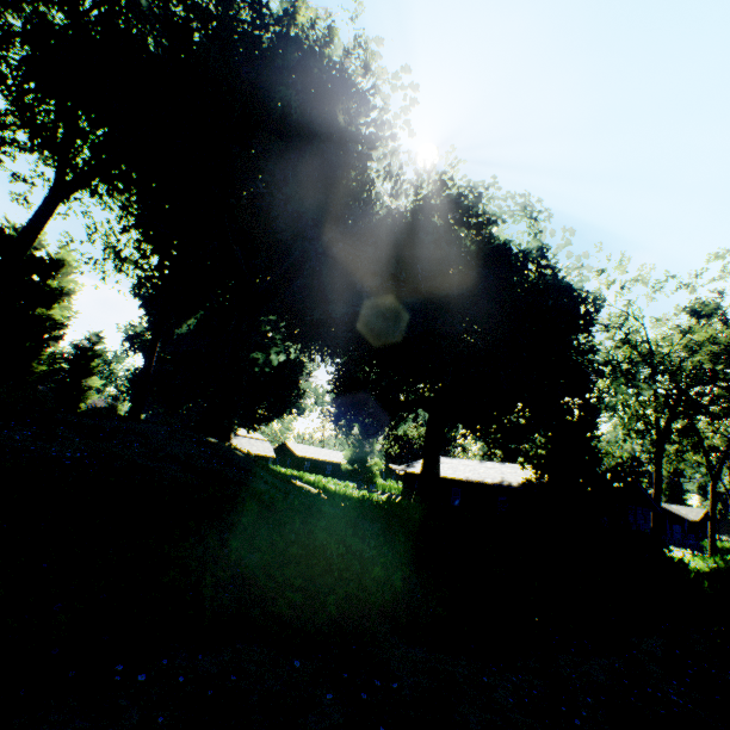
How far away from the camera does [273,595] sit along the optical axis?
20.0ft

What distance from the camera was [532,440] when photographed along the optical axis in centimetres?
1724

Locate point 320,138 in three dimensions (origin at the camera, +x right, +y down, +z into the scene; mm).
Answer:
(-2238, -11364, 19282)

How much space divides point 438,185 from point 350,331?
12.5 m

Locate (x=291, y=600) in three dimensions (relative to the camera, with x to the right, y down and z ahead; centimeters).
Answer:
(-122, 394, 639)

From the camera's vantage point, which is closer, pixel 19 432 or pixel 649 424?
pixel 19 432

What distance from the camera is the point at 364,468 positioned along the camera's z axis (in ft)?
246

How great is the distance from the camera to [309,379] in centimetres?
5344

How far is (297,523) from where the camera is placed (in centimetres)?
623

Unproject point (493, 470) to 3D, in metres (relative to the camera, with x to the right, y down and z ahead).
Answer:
(12.36, 10.17, 36.49)

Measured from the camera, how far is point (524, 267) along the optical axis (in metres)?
25.7

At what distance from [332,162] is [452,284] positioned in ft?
30.4

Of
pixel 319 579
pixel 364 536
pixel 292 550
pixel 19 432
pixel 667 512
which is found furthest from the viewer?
pixel 667 512

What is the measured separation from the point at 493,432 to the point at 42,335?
48.5 m

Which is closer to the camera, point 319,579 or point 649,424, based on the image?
point 319,579

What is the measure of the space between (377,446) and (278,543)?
2884 inches

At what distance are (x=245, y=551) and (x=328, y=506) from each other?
1.54 m

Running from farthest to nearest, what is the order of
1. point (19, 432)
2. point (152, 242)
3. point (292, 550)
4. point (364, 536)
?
point (152, 242) > point (19, 432) > point (364, 536) > point (292, 550)

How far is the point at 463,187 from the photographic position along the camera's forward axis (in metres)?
22.5

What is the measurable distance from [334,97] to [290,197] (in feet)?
17.1

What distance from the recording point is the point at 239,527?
5510mm

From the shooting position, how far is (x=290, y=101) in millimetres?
16312
